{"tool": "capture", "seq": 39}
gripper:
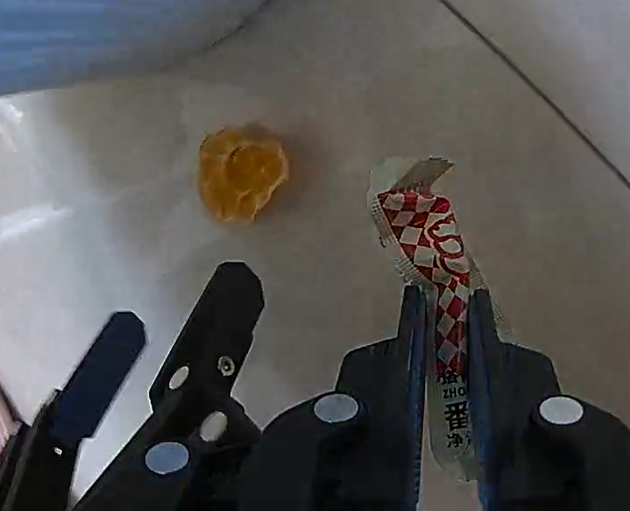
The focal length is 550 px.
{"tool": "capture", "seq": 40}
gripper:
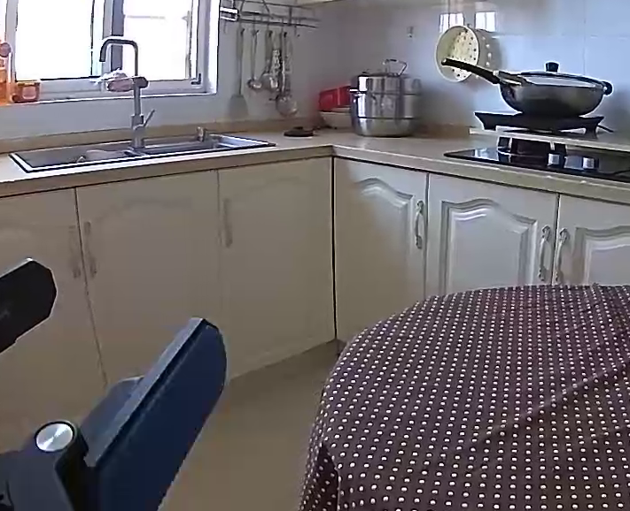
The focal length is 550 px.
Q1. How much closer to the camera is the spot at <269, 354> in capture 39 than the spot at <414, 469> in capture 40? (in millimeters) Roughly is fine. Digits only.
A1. 205

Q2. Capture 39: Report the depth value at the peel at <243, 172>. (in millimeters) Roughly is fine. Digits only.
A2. 182

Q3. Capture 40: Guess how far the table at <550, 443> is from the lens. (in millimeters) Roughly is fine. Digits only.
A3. 427

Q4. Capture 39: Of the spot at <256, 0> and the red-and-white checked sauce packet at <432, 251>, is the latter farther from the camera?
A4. Nope.

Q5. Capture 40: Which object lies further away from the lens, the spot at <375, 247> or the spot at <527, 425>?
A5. spot at <375, 247>

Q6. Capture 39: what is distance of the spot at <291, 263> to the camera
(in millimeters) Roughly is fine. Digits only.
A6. 199

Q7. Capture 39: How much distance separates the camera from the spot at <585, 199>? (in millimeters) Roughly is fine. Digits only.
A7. 165

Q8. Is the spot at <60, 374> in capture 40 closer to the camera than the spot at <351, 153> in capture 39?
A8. Nope.

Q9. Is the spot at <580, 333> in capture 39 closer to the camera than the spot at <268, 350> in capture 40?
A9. Yep.

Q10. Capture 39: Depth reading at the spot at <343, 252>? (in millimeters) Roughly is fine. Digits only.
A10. 192

